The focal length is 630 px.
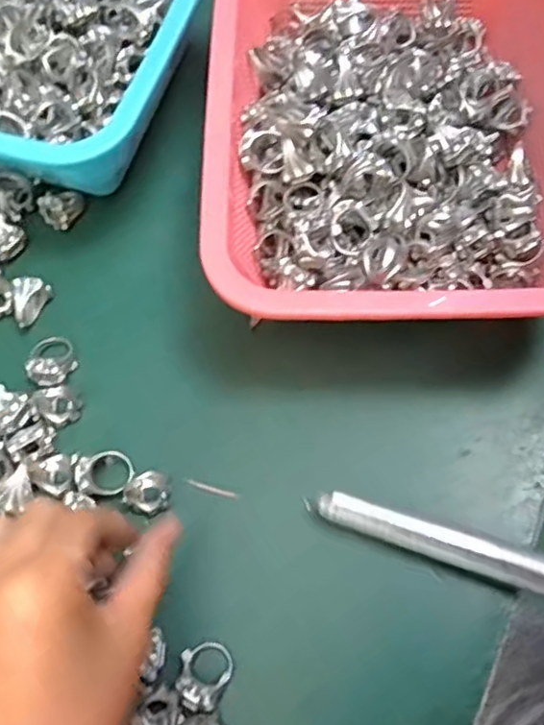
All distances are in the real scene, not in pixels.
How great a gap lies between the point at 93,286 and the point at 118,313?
2.4 centimetres

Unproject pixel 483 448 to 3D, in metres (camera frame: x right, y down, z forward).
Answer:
(0.107, 0.043, 0.315)

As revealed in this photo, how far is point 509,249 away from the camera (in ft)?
1.045

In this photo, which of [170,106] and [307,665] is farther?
[170,106]

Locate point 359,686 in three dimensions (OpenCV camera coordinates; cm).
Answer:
(3.9, 14.1, 28.2)

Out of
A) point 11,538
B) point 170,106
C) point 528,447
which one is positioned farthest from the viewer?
point 170,106

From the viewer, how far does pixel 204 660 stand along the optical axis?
0.286 m

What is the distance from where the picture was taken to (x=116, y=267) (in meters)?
0.363

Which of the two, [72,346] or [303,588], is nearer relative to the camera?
[303,588]

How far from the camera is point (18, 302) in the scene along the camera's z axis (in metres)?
0.341

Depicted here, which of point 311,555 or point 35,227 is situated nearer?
point 311,555

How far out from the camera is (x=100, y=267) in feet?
1.195

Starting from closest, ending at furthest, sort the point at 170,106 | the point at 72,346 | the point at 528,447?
1. the point at 528,447
2. the point at 72,346
3. the point at 170,106

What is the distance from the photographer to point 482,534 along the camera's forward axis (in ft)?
0.982

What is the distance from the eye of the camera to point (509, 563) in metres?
0.278

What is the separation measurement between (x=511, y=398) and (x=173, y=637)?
201 mm

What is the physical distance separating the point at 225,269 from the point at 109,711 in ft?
0.553

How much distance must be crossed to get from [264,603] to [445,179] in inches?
9.26

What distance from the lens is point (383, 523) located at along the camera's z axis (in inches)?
11.29

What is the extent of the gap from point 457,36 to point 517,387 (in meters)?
0.227

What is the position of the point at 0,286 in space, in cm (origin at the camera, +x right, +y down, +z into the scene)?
(-14.9, -4.2, 35.2)

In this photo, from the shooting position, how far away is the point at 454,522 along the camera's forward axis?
0.302m

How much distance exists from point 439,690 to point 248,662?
85mm
